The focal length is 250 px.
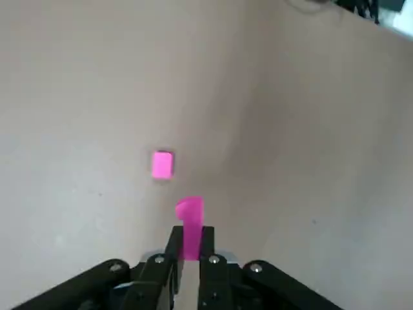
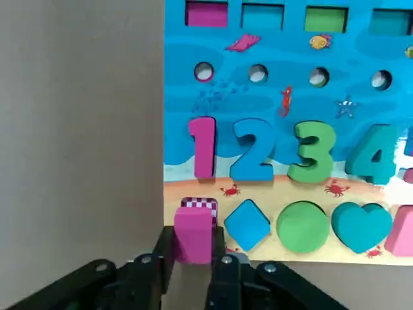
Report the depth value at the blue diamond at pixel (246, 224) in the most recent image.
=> Approximately 16.1 centimetres
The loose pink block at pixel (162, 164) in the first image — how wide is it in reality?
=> Approximately 2.8 centimetres
